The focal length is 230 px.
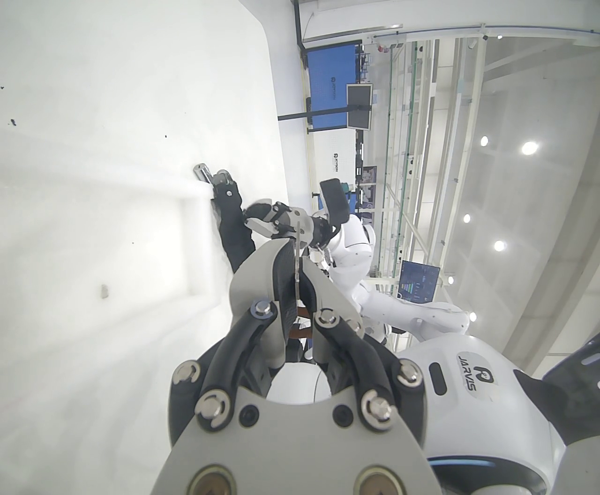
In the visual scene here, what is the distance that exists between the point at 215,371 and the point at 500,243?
546.5 cm

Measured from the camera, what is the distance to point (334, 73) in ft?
11.37

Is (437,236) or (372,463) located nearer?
(372,463)

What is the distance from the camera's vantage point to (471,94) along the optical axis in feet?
12.09

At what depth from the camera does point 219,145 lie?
1.288 ft

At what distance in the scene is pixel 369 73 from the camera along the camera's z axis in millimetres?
3966

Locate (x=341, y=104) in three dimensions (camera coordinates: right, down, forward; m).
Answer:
(0.784, -2.476, 3.603)

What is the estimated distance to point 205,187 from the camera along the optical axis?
0.924 feet

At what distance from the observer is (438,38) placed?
2.95 meters

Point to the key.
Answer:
(296,251)

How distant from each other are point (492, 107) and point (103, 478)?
231.74 inches

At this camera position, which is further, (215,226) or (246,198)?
(246,198)

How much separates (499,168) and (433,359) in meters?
5.12

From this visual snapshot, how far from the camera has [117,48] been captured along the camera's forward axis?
20.2 cm

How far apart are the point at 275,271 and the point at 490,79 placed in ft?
19.23

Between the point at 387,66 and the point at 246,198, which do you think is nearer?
the point at 246,198

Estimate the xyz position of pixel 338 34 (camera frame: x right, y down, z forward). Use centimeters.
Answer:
(68.2, -335.8, 321.8)

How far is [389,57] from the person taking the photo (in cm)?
384.9
